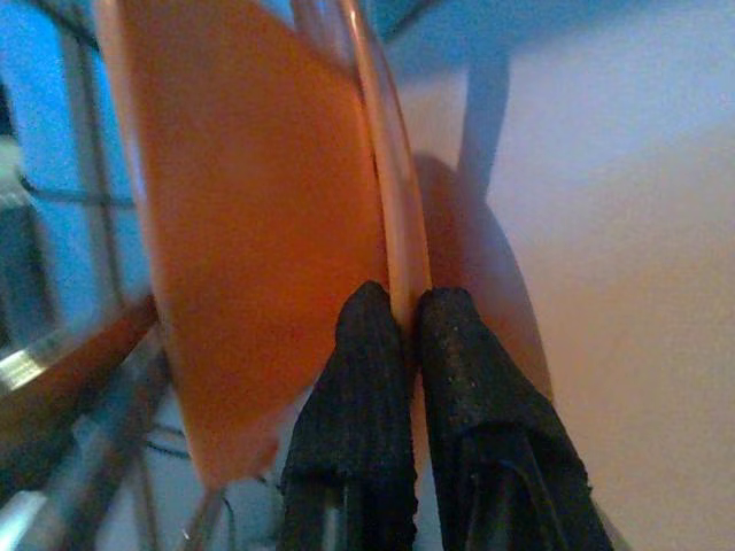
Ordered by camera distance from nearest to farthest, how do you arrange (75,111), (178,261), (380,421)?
(380,421), (178,261), (75,111)

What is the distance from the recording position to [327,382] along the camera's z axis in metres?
0.068

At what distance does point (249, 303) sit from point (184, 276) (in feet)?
0.054

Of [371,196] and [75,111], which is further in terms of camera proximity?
[75,111]

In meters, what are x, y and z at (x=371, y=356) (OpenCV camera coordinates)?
(0.000, 0.012, 0.071)

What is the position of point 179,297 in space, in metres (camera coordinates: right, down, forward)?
(-0.041, 0.004, 0.098)

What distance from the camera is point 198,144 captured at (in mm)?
96

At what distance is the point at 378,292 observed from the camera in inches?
3.61

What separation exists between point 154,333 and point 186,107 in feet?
0.155

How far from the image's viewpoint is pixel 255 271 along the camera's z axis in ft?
0.350

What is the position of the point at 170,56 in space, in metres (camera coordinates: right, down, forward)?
(-0.040, -0.044, 0.090)

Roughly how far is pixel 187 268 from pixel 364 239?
4.0 centimetres

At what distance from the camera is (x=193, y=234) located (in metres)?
0.097

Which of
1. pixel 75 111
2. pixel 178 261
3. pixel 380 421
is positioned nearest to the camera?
pixel 380 421

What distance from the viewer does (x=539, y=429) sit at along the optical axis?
0.198 feet

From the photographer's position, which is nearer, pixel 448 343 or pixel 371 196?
pixel 448 343

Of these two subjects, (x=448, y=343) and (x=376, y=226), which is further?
(x=376, y=226)

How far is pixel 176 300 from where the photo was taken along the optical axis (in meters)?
0.098

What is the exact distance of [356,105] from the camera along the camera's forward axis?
112 millimetres

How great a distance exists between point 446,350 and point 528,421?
0.62 inches

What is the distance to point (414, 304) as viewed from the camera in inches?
3.53

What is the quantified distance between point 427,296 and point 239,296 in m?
0.045

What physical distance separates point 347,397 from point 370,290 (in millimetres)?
30
